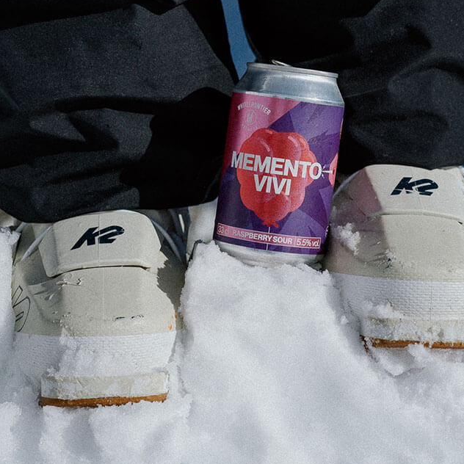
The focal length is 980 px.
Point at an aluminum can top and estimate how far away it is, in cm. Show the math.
Location: (291, 83)
Edge pixels: (244, 75), (340, 91)
Span in pixels = sqrt((340 - 244)^2 + (91 - 75)^2) = 97 px
True span ≈ 5.7 cm
Depth = focal length * true span / span in pixels = 980 * 5.7 / 97 = 57.6 cm
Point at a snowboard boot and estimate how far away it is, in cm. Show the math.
Location: (98, 305)
Edge pixels: (69, 406), (126, 211)
Span in pixels = sqrt((126 - 69)^2 + (406 - 211)^2) = 203 px
True span ≈ 11.3 cm
Depth = focal length * true span / span in pixels = 980 * 11.3 / 203 = 54.6 cm
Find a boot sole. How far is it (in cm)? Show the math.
Location: (98, 401)
Edge pixels: (40, 403), (166, 397)
Span in pixels = sqrt((166 - 40)^2 + (403 - 397)^2) = 126 px
True span ≈ 6.7 cm
Depth = focal length * true span / span in pixels = 980 * 6.7 / 126 = 52.1 cm
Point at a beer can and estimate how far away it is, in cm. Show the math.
Location: (280, 165)
Edge pixels: (265, 265), (291, 67)
Span in pixels = sqrt((291 - 265)^2 + (265 - 67)^2) = 200 px
True span ≈ 11.7 cm
Depth = focal length * true span / span in pixels = 980 * 11.7 / 200 = 57.3 cm
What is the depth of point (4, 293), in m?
0.573
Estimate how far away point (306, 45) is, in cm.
64.8
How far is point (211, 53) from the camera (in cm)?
64.0
